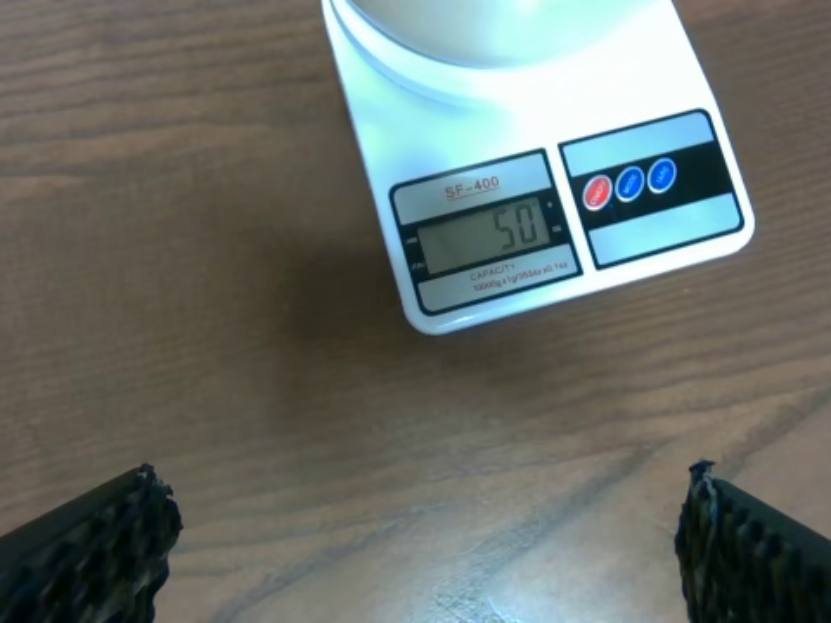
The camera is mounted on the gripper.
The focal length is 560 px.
<question>from the fingertips, is the grey display at (502, 231) under 8.7cm away
Answer yes or no.</question>
<answer>No.</answer>
<question>To grab the scale at (556, 180), do I steer left or right?</question>
<answer>right</answer>
<question>The scale at (556, 180) is how far from the camera in centimeters?</question>
<answer>23.0</answer>
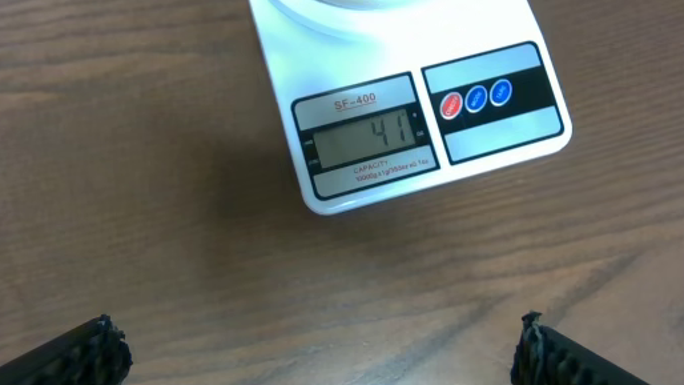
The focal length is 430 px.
<question>from the fingertips, is the scale at (419, 96) under 10cm away
Answer yes or no.</question>
<answer>No.</answer>
<question>To grab the grey display at (378, 135), do I steer left or right?</question>
<answer>right</answer>
<question>The grey display at (378, 135) is how far from the camera in centimeters?</question>
<answer>22.7</answer>
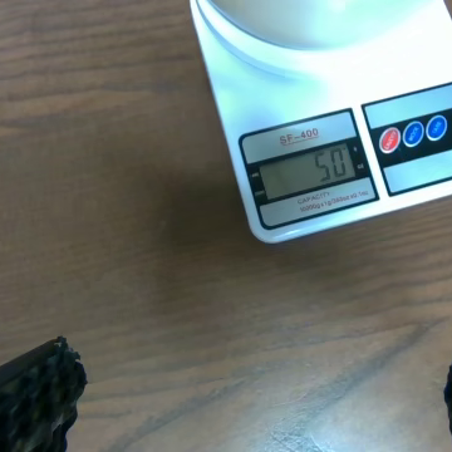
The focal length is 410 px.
<question>from the fingertips, is the grey display at (322, 167) under 9cm away
Answer yes or no.</question>
<answer>No.</answer>
<question>To grab the scale at (358, 126), do I steer left or right?</question>
<answer>right</answer>
<question>The scale at (358, 126) is how far from the camera in centimeters?</question>
<answer>23.1</answer>
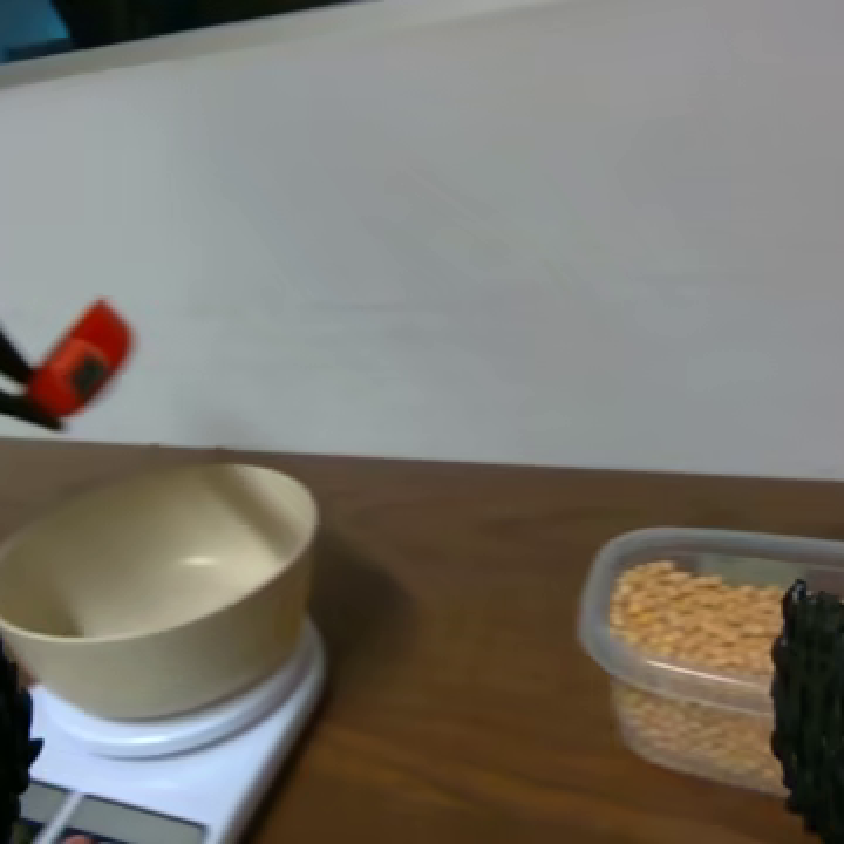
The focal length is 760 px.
<question>from the fingertips, is the bowl at (141, 589) under 20cm away
Answer yes or no.</question>
<answer>No.</answer>
<question>To grab the scale at (158, 781), do I steer left or right?</question>
<answer>left</answer>
<question>The scale at (158, 781) is how far from the camera in centimeters?</question>
<answer>34.0</answer>
